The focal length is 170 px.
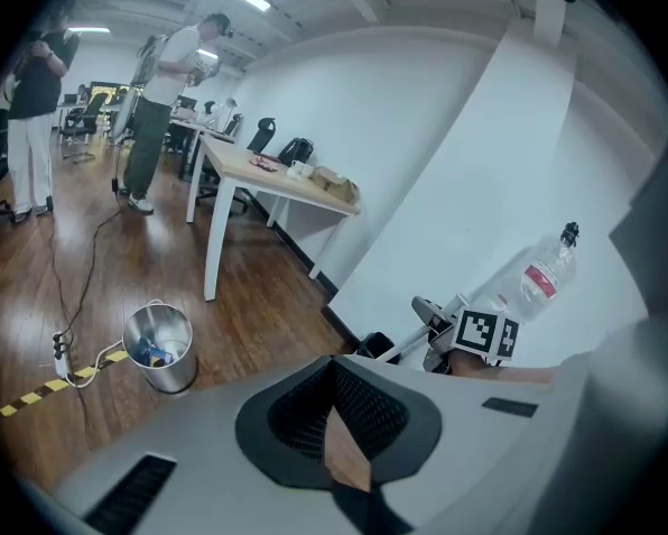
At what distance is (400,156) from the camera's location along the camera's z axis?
1.04 meters

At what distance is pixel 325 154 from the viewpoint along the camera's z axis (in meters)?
1.43

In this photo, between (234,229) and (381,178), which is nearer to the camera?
(381,178)

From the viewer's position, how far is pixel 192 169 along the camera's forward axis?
2.03 meters

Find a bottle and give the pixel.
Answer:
[537, 278]

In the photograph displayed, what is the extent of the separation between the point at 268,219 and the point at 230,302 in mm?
1402

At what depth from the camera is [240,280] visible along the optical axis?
3.628 ft

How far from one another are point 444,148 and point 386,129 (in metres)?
0.60

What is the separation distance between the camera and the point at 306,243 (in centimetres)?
167.0

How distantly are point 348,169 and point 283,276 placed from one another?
105.7cm

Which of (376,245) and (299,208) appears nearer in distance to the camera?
(376,245)

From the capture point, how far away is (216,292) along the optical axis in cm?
93.1

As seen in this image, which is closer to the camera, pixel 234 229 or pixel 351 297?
pixel 351 297

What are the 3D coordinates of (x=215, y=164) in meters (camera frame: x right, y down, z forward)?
(-0.500, -0.436, 0.561)

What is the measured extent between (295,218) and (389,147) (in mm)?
1124

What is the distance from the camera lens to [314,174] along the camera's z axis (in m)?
1.26

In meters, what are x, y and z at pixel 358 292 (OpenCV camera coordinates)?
(0.157, 0.161, 1.088)

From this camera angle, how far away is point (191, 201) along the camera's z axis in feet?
3.73
